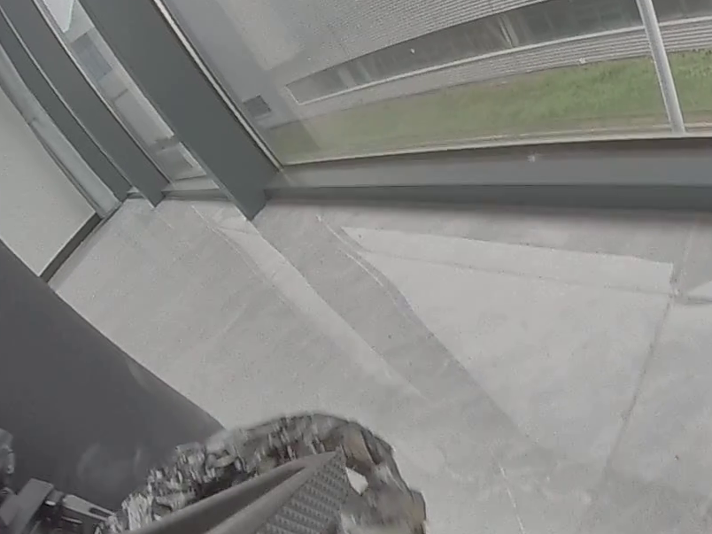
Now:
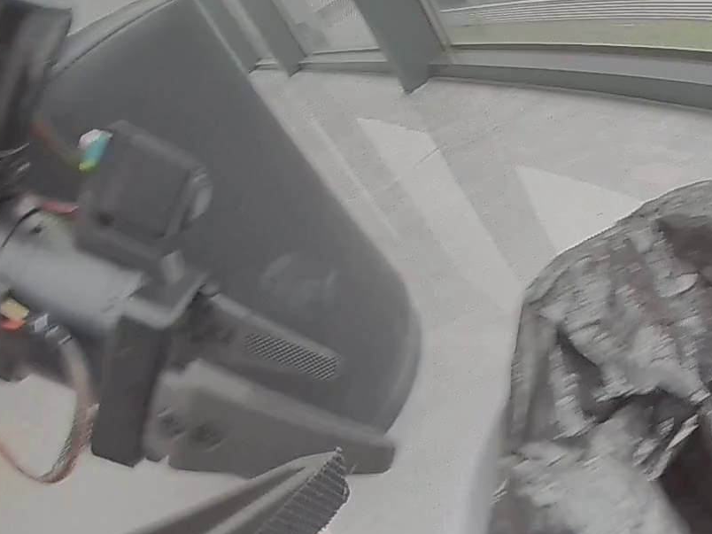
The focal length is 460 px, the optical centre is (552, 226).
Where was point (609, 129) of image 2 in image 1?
[410, 241]
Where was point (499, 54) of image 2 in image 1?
[321, 172]
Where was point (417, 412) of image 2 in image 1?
out of view
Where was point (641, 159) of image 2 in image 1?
[433, 271]
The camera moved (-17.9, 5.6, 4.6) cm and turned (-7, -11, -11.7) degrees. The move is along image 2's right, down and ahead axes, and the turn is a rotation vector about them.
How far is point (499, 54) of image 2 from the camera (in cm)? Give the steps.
In image 1: (321, 172)
Lens distortion: too large to triangulate
Depth ≈ 105.5 cm
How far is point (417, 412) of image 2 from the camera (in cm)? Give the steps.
In image 1: out of view, so can't triangulate
Depth ≈ 46.5 cm
